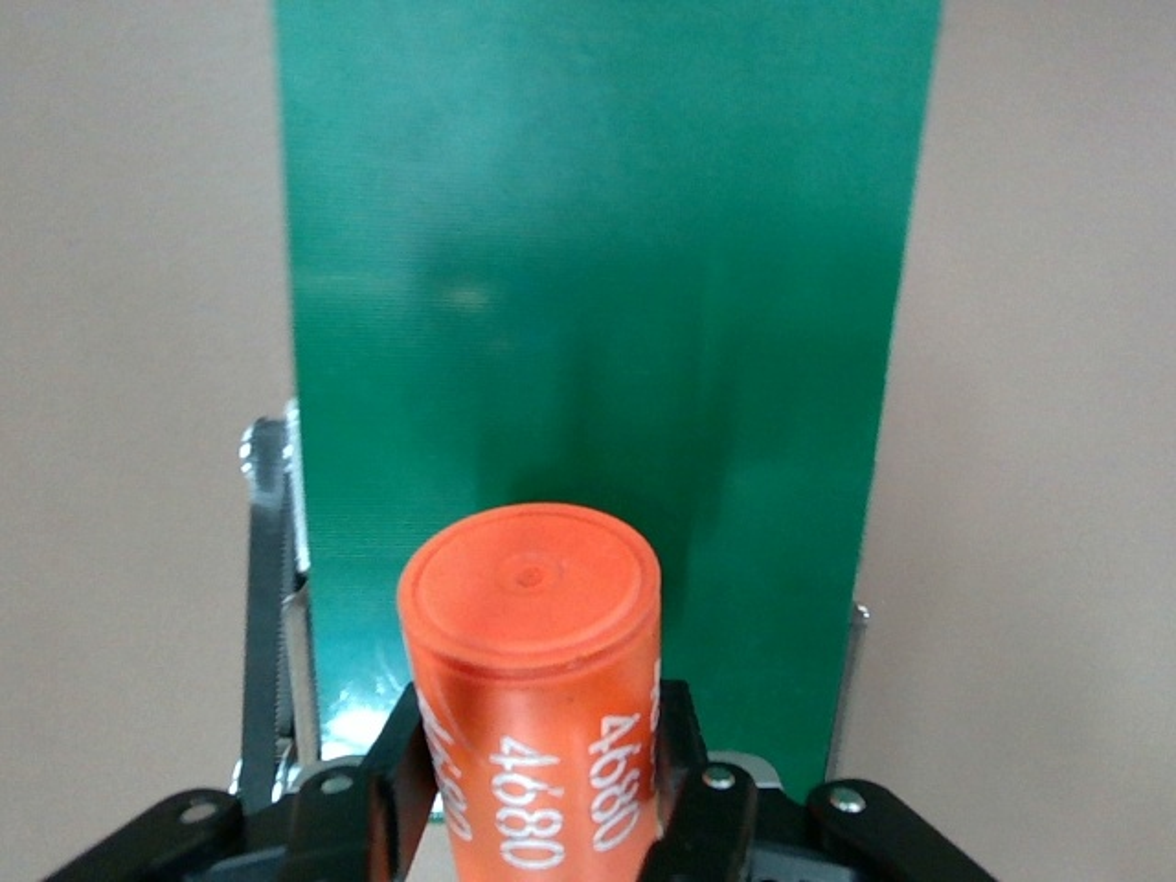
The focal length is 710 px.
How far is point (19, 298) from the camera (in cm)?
23.3
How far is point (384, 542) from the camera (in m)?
0.189
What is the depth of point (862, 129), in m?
0.162
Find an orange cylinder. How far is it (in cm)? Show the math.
Position in the image: (528, 601)
Endpoints: (418, 692), (656, 692)
Apparent size = 656 − 418 = 238 px
Physical size ≈ 4.1 cm
Depth = focal length × physical size ÷ apparent size = 710 × 4.1 ÷ 238 = 12.2 cm
